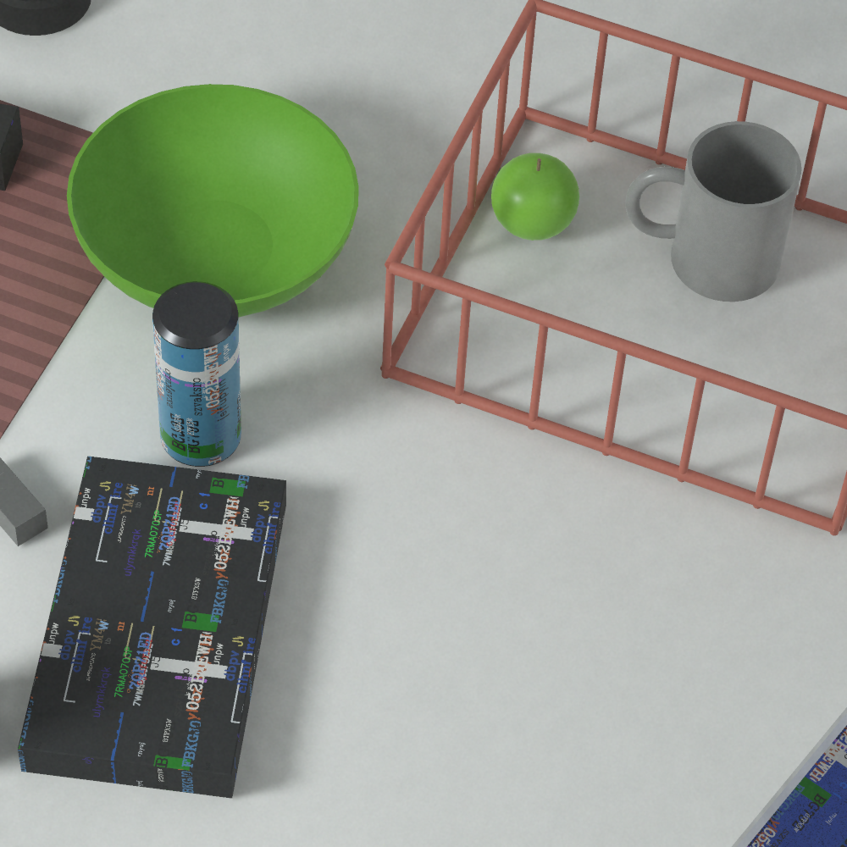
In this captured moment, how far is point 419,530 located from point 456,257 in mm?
230

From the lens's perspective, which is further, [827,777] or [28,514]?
[827,777]

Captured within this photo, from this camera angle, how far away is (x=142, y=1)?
2069mm

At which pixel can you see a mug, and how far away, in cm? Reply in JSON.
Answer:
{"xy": [717, 228], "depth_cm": 186.5}

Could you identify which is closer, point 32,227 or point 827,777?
point 32,227

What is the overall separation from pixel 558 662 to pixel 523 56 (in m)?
0.518

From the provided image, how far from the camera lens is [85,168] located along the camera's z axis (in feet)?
6.252

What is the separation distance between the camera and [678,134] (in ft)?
6.599

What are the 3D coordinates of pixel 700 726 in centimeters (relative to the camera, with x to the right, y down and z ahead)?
(17.1, 18.6, 172.3)

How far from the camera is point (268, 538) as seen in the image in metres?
1.757

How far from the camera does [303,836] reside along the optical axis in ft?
5.473

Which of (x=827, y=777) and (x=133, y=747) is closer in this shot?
(x=133, y=747)

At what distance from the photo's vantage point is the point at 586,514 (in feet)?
5.949

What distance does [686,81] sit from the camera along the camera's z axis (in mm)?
2042

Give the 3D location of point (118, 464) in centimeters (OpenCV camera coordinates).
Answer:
(-19.5, 2.6, 178.6)

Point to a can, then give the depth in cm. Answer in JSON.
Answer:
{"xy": [197, 373], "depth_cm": 173.7}

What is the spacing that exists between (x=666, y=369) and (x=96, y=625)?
432mm

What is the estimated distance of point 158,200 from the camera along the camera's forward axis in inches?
76.58

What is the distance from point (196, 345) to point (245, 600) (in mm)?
161
